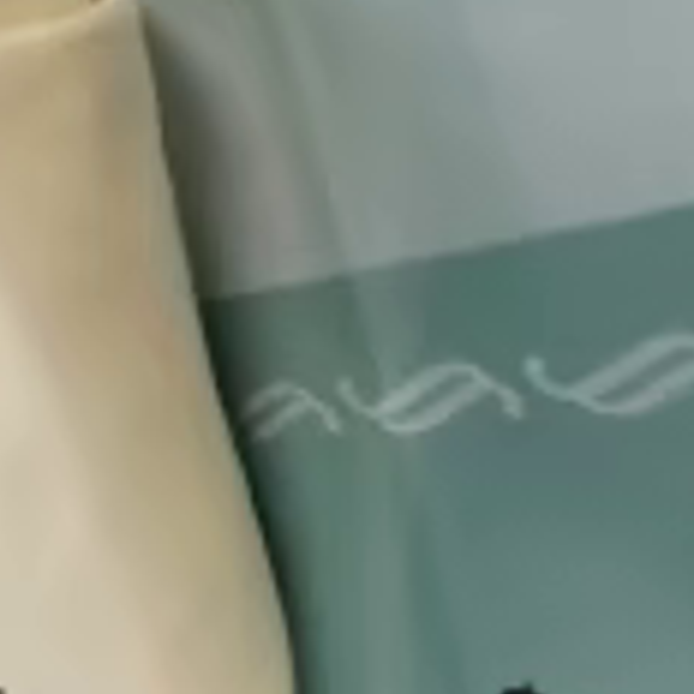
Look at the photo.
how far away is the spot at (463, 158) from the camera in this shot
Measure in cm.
Maybe 17.1 centimetres.
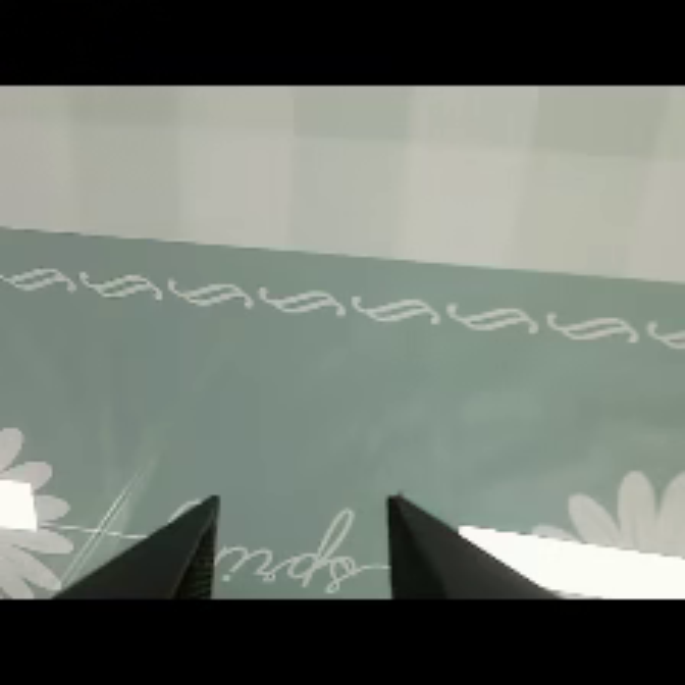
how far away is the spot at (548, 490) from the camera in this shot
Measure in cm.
Maybe 27.7 centimetres.
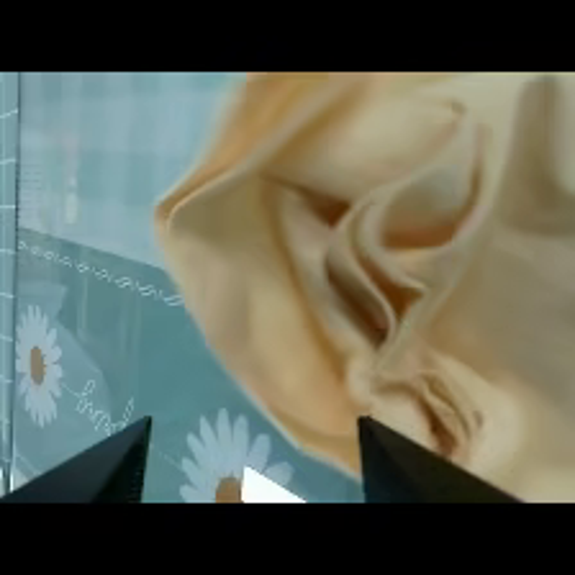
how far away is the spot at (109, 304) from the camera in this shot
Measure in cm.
Maybe 49.3 centimetres.
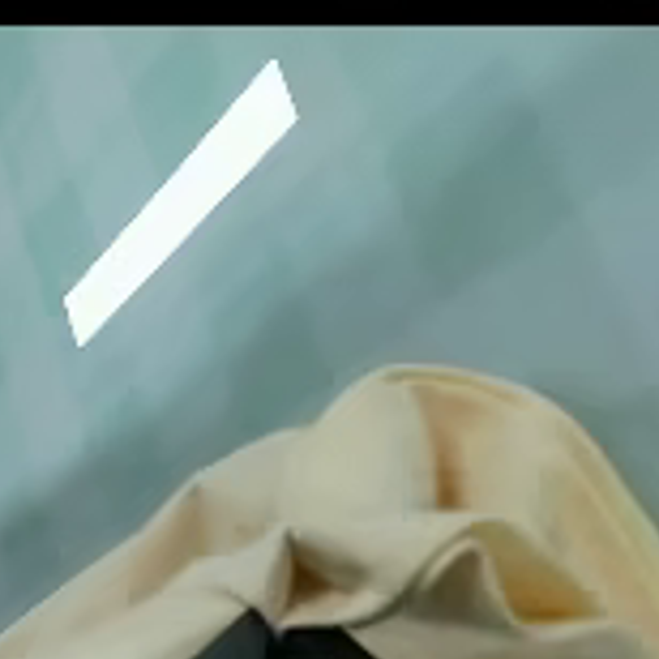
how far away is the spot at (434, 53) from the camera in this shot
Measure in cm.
Maybe 23.4 centimetres.
